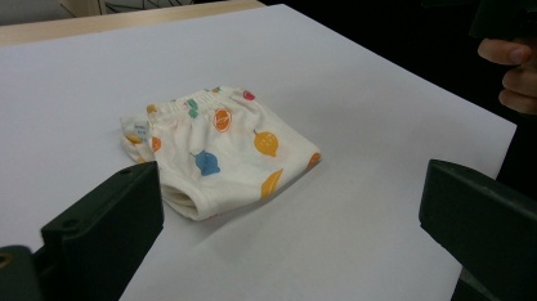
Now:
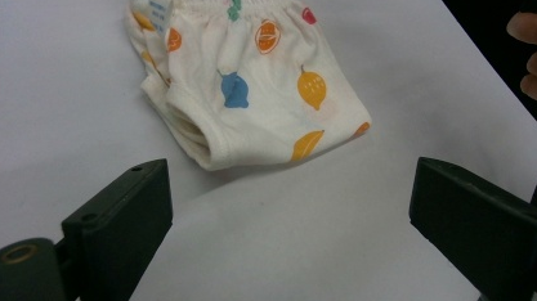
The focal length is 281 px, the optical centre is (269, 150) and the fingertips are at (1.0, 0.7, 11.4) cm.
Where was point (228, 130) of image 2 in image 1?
[205, 189]
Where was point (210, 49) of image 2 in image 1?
[181, 141]
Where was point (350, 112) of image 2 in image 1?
[301, 150]
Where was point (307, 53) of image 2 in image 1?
[255, 120]
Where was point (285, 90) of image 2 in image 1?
[245, 151]
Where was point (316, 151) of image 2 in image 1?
[280, 185]
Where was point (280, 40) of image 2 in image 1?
[232, 118]
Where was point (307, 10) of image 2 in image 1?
[246, 92]
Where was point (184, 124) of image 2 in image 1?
[176, 195]
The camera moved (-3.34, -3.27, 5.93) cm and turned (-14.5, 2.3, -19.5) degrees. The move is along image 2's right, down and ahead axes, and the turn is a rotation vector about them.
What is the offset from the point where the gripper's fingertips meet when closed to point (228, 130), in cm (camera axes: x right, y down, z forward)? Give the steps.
Same point in image 1: (205, 189)
Lens distortion: small
Without the rotation = (205, 189) rotated by (14.5, -2.3, 19.5) degrees = (195, 93)
Parallax in y = 93 − 130 = -37 px
Pixels from centre = 93 − 150 = -57 px
Depth = (focal length × move down − pixels from centre × move ahead) / parallax = (281 × (-3.27) − (-57) × 5.93) / (-37) = (-918.87 − (-338.01)) / (-37) = -580.86 / (-37) = 15.7 cm
Right of the camera = (x − centre x) × depth / focal length = (228 − 269) × 15.7 / 281 = -2.3 cm
Down from the camera = (y − centre y) × depth / focal length = (130 − 150) × 15.7 / 281 = -1.1 cm
Offset = (right, down, depth) − fingertips = (-2.3, -1.1, 15.7) − (1.0, 0.7, 11.4) = (-3.3, -1.8, 4.3) cm
Between the fingers? no
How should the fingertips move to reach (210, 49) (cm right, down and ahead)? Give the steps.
Same point in image 1: (181, 141)
Lens distortion: small
Without the rotation = (181, 141) rotated by (14.5, -2.3, 19.5) degrees = (185, 35)
Parallax in x = 185 − 210 = -25 px
Pixels from centre = 185 − 269 = -84 px
Depth = (focal length × move right − pixels from centre × move ahead) / parallax = (281 × (-3.34) − (-84) × 5.93) / (-25) = (-938.54 − (-498.12)) / (-25) = -440.42 / (-25) = 17.6 cm
Right of the camera = (x − centre x) × depth / focal length = (210 − 269) × 17.6 / 281 = -3.7 cm
Down from the camera = (y − centre y) × depth / focal length = (49 − 150) × 17.6 / 281 = -6.3 cm
Offset = (right, down, depth) − fingertips = (-3.7, -6.3, 17.6) − (1.0, 0.7, 11.4) = (-4.7, -7.0, 6.2) cm
Between the fingers? no
